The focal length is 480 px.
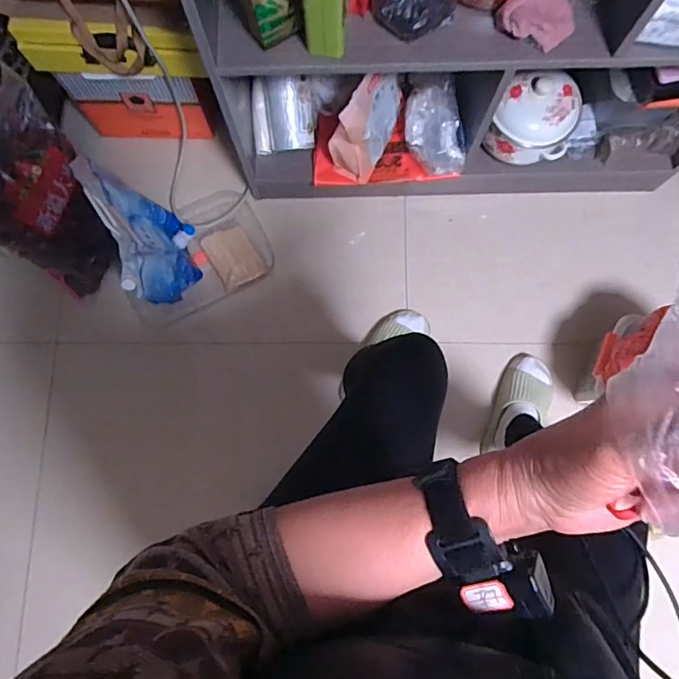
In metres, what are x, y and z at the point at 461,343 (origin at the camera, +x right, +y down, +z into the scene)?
(0.273, 0.010, 1.077)

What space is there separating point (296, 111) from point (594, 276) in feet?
2.506

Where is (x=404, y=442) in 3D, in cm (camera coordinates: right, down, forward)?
(7.4, 11.7, 55.1)

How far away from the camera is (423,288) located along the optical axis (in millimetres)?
1120

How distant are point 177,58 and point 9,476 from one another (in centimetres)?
100.6

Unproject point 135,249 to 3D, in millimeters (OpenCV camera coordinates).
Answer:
(-370, -164, 881)

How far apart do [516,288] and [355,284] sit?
37.3 centimetres

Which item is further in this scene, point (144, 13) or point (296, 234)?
point (296, 234)

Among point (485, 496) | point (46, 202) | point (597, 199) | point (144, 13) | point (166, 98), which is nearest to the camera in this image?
point (485, 496)

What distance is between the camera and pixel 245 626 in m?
0.259

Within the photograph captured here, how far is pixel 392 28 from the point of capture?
0.740 m

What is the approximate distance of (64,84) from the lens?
3.294 feet

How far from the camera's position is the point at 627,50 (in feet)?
2.353

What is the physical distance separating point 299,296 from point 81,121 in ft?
2.156

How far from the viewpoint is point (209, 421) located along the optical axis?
1106 millimetres

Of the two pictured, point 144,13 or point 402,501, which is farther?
point 144,13

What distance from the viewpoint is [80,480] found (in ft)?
3.446

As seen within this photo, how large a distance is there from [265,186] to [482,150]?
18.59 inches

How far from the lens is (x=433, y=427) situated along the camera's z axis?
574 millimetres

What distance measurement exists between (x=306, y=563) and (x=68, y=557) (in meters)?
0.974

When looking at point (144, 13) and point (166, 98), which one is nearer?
point (144, 13)

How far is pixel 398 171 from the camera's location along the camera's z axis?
1.049 m

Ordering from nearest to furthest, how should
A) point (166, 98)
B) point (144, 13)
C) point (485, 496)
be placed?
point (485, 496) → point (144, 13) → point (166, 98)
